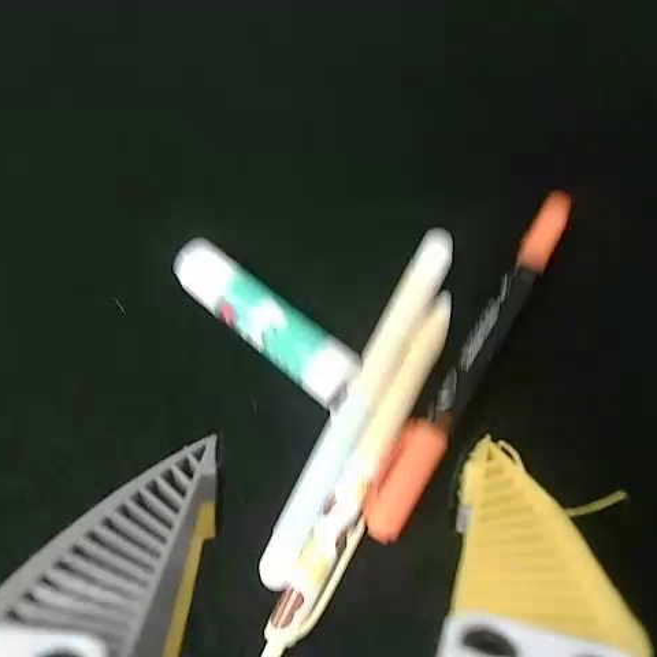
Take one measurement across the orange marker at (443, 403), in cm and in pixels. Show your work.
Physical size: about 14.8 cm
Opposite edges: (371, 535), (559, 192)
Apparent size = sqrt((559 - 371)^2 + (535 - 192)^2) = 391 px
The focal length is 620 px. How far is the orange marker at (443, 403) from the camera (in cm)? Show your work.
Distance from the camera = focal length * physical size / apparent size = 620 * 14.8 / 391 = 23.5 cm
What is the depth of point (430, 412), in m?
0.228
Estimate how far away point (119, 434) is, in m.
0.247
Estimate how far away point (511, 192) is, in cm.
24.6
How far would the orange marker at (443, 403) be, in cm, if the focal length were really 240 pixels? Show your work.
Distance from the camera = focal length * physical size / apparent size = 240 * 14.8 / 391 = 9.1 cm
